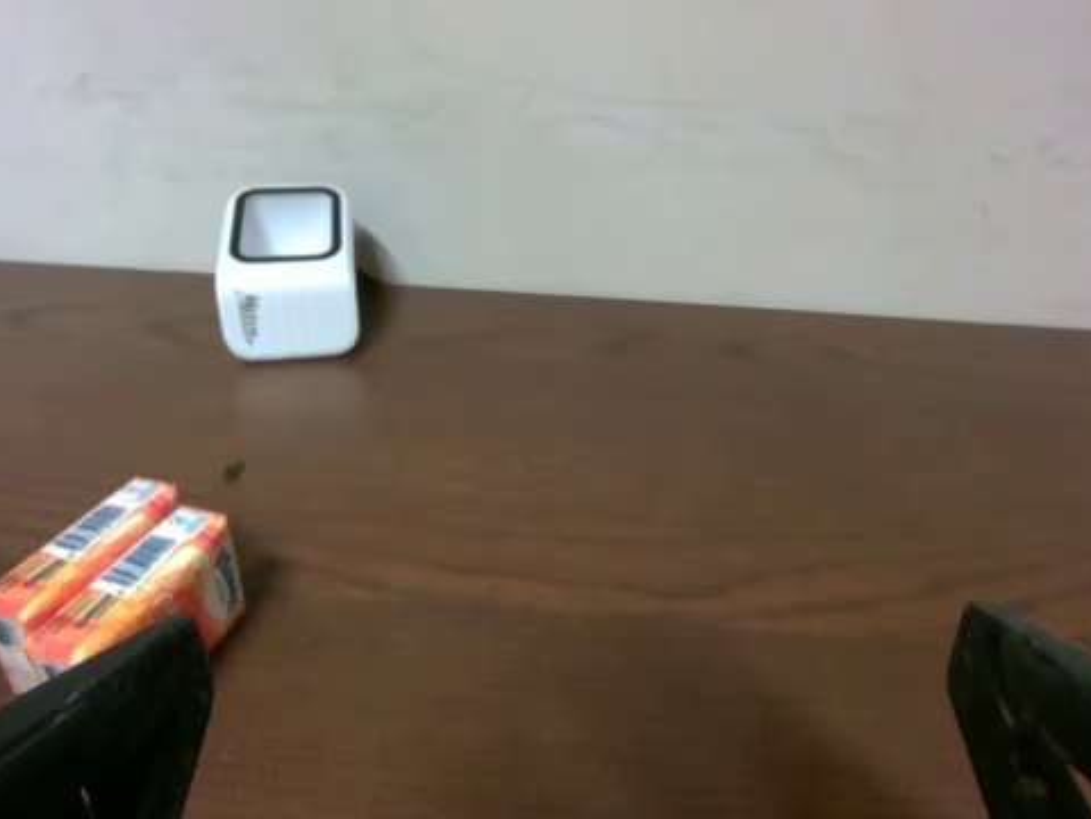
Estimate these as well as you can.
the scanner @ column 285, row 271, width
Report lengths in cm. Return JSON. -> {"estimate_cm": 8.8}
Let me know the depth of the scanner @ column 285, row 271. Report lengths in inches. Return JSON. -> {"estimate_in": 18.7}
